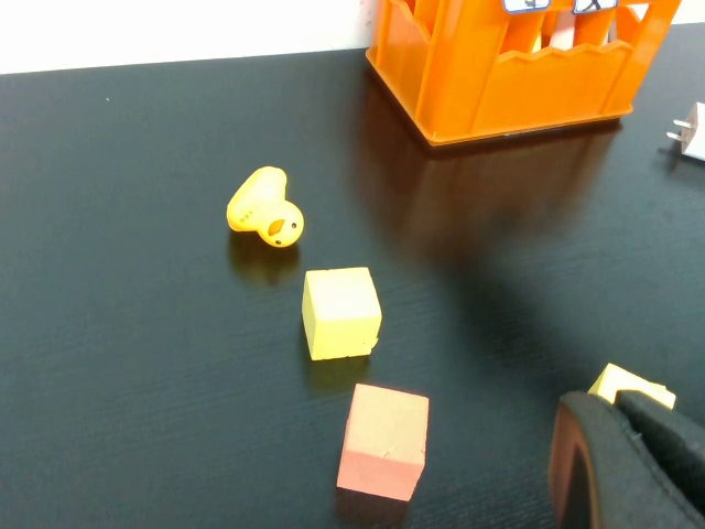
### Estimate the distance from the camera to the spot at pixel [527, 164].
20.6 inches

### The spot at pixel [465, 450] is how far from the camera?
13.5 inches

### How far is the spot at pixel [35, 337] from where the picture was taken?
14.1 inches

